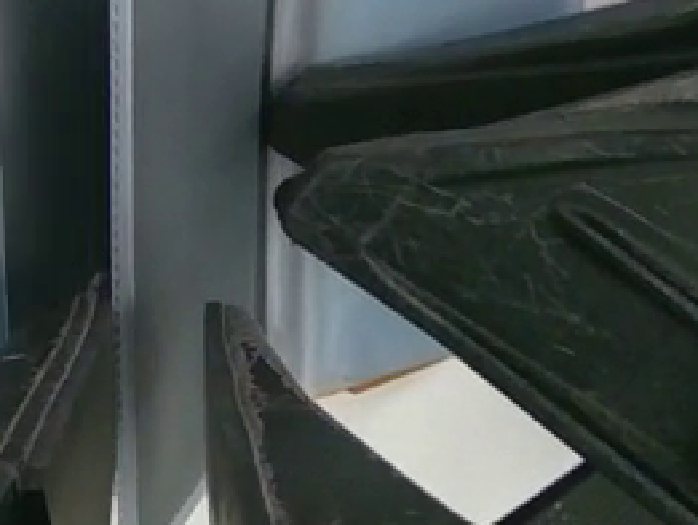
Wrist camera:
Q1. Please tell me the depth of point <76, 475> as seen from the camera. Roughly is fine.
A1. 11 centimeters

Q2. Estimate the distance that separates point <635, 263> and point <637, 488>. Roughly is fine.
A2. 3 centimeters

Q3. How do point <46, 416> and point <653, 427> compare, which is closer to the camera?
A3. Point <46, 416>

